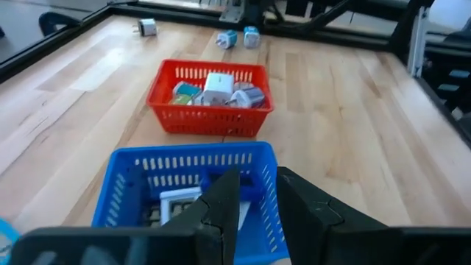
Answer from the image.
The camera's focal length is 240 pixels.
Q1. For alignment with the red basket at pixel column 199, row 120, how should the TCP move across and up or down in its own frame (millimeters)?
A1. left 60 mm, down 30 mm

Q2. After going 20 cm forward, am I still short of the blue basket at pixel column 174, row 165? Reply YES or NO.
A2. NO

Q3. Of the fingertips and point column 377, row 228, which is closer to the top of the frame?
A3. the fingertips

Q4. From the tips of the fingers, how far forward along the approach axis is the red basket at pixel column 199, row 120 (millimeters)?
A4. 193 mm

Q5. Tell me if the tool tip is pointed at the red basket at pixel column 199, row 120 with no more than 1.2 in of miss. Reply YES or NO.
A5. NO

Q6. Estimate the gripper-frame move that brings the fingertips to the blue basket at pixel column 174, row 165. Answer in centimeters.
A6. left 7.5 cm, down 5.6 cm, forward 12.0 cm

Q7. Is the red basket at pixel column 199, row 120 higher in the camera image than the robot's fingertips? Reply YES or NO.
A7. YES

